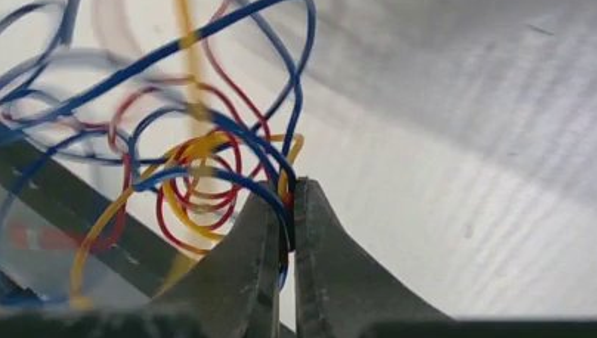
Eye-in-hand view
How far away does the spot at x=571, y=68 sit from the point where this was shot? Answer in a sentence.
In this image, the depth of the spot at x=571, y=68 is roughly 12.9 centimeters.
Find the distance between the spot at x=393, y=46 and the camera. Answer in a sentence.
The spot at x=393, y=46 has a depth from the camera of 15.3 centimeters.
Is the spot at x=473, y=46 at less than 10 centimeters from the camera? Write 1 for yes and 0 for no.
0
